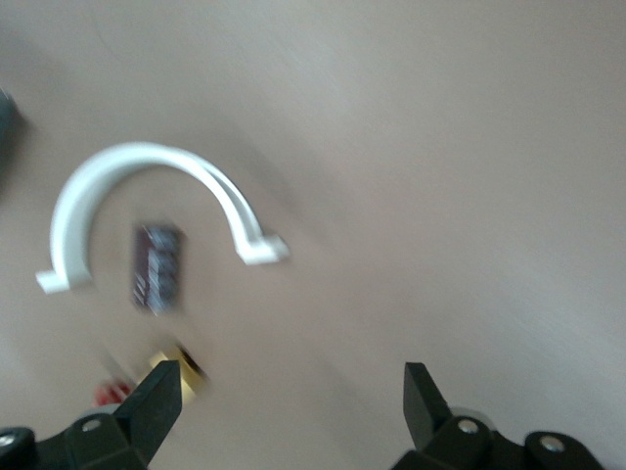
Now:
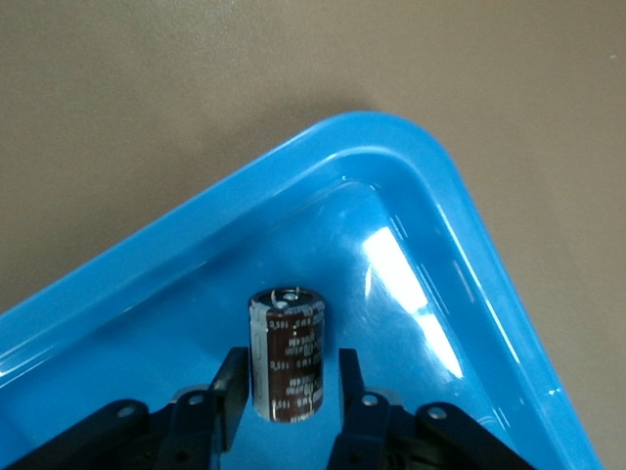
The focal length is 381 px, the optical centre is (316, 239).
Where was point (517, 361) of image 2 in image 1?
out of view
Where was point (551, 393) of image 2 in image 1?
out of view
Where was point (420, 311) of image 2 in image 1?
out of view
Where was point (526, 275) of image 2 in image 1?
out of view
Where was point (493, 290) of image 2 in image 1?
out of view
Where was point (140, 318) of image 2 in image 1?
out of view
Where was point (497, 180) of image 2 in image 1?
out of view
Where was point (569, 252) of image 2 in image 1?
out of view
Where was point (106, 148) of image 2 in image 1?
out of view
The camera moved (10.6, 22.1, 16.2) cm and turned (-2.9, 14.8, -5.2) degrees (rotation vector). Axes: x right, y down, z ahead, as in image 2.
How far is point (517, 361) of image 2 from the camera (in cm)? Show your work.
Same point in image 1: out of view, so can't triangulate
Estimated depth ~ 14.5 cm
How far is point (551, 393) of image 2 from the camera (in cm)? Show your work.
Same point in image 1: out of view, so can't triangulate
Estimated depth ~ 14.7 cm
